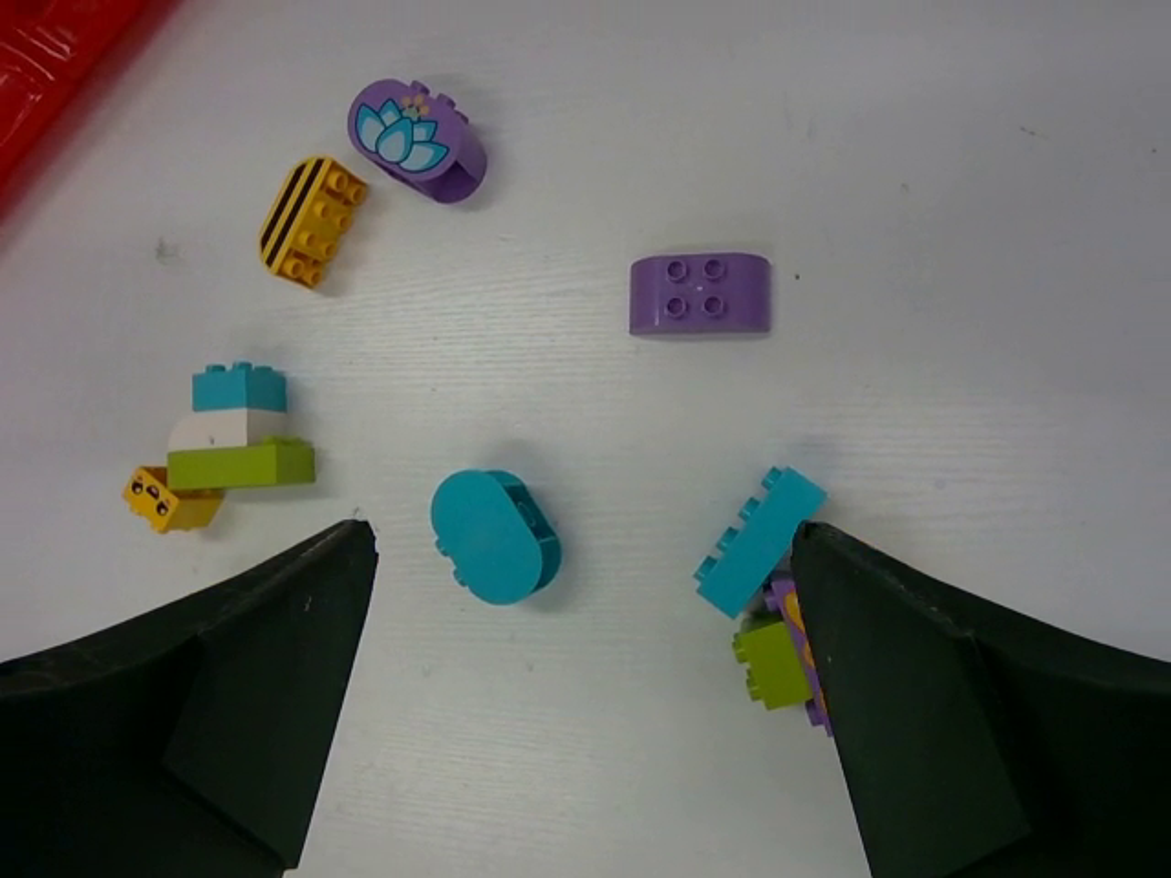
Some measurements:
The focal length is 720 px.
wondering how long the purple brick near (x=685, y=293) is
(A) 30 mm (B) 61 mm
B

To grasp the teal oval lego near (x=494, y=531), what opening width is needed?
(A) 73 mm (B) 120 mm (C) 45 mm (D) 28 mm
C

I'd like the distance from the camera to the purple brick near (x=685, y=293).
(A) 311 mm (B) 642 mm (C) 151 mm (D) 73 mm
A

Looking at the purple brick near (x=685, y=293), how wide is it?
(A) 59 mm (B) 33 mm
B

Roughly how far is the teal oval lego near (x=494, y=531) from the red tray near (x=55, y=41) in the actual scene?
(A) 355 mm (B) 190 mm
A

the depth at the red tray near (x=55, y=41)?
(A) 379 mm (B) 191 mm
A

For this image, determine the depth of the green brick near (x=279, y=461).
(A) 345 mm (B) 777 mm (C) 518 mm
A

